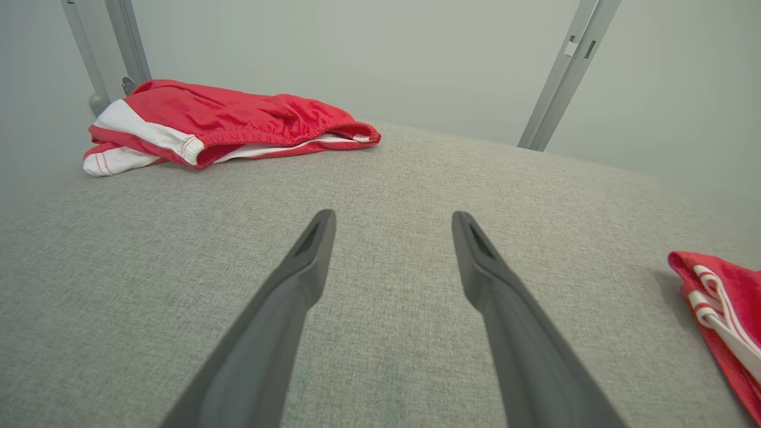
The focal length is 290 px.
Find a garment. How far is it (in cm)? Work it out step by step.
Location: (194, 125)
Edge pixels: (89, 130), (346, 112)
Size in the image = √((346 − 89)² + (130 − 112)²) = 258 px
Actual size ≈ 26.8 cm
Distance = focal length × actual size ÷ size in the image = 290 × 26.8 ÷ 258 = 30.1 cm
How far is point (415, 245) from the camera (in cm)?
22.4
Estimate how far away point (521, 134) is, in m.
0.706
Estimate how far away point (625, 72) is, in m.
0.599
